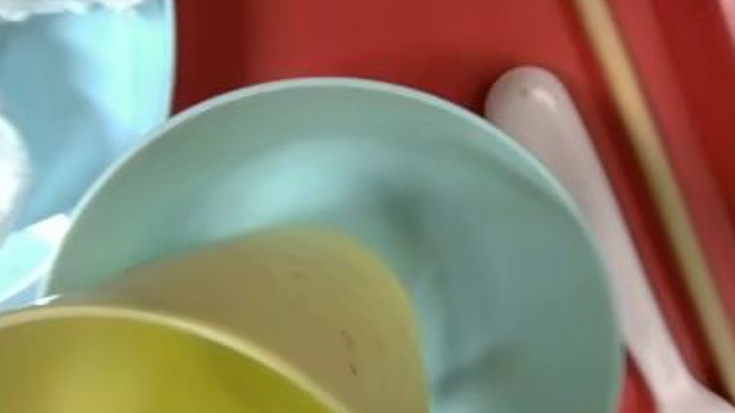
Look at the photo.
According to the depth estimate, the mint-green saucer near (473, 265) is sixteen centimetres from the camera.
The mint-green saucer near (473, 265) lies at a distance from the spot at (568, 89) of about five centimetres.
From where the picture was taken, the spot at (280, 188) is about sixteen centimetres away.
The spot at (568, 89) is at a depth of sixteen centimetres.
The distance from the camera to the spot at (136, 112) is fifteen centimetres.
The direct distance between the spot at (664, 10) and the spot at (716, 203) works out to five centimetres.
